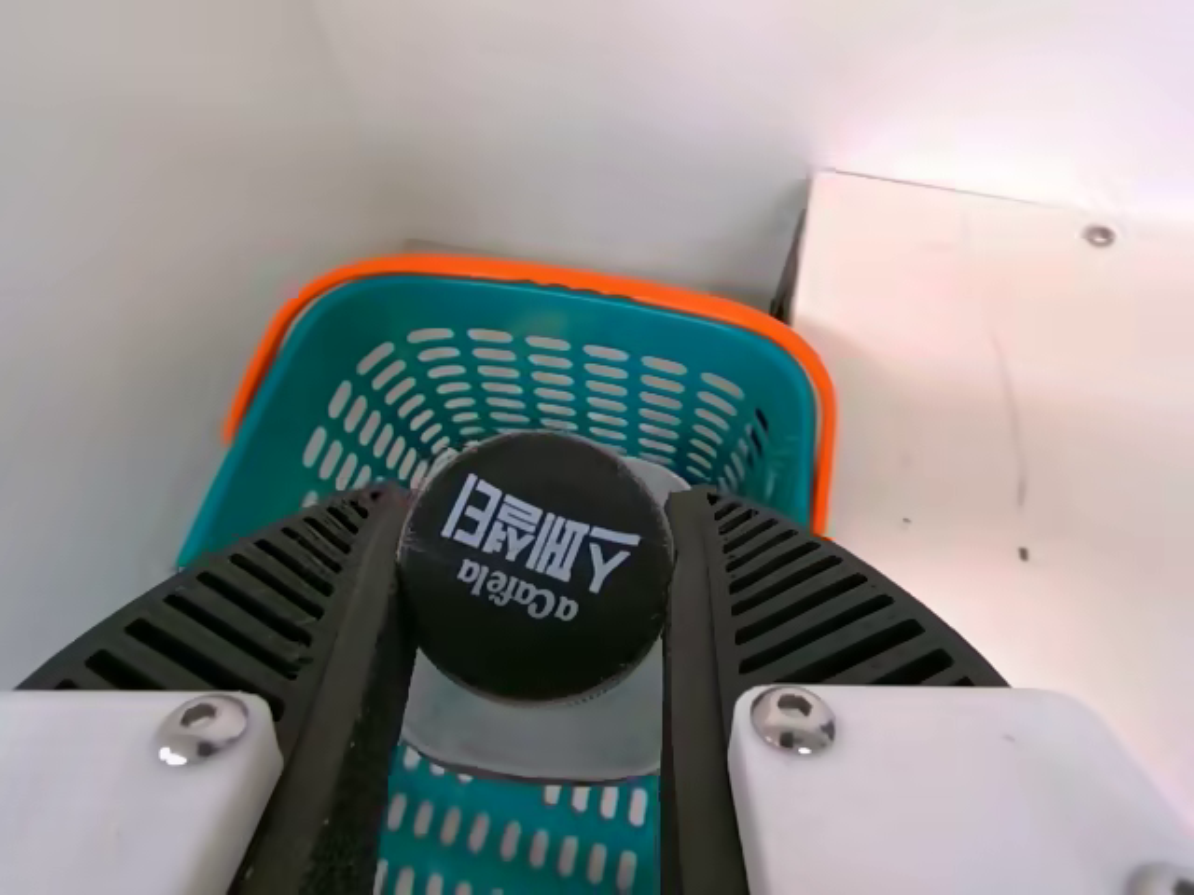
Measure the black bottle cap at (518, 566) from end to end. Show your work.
Physical size ≈ 3.8 cm
Edge pixels: (400, 566), (670, 566)
Size in pixels = 670 − 400 = 270 px
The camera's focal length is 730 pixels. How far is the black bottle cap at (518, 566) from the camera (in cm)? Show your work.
Distance from the camera = focal length × physical size ÷ size in pixels = 730 × 3.8 ÷ 270 = 10.3 cm
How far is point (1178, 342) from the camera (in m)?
0.40
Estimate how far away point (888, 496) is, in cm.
37.2
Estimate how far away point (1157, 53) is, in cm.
34.4
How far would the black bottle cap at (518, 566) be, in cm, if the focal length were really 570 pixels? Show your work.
Distance from the camera = focal length × physical size ÷ size in pixels = 570 × 3.8 ÷ 270 = 8.0 cm
